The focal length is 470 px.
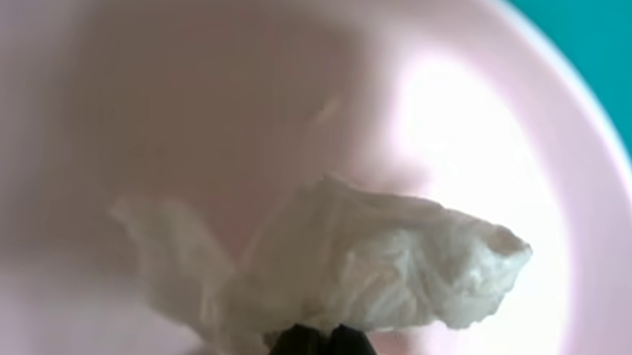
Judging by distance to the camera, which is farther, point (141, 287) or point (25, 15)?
point (141, 287)

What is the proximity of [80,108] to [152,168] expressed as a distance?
0.02 metres

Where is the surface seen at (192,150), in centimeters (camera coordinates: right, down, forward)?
(-2.4, -0.5, 9.4)

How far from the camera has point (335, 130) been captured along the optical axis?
0.308 ft

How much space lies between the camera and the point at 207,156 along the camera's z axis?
94 millimetres

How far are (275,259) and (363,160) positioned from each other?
27 millimetres

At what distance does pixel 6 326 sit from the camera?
3.98 inches

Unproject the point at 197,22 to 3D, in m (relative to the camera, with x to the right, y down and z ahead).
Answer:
(-0.021, -0.028, 0.084)

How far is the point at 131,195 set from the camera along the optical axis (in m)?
0.10

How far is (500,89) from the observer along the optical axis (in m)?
0.09

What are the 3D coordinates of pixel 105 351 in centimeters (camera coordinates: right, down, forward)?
(-4.6, 3.8, 10.5)

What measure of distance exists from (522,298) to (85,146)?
9.9 cm

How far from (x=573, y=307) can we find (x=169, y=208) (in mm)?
93

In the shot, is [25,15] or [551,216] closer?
[25,15]

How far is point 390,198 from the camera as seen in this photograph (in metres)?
0.10

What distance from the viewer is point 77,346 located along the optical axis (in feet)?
0.34

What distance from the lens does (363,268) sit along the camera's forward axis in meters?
0.09

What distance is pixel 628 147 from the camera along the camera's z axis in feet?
0.33

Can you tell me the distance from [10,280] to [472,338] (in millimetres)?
102
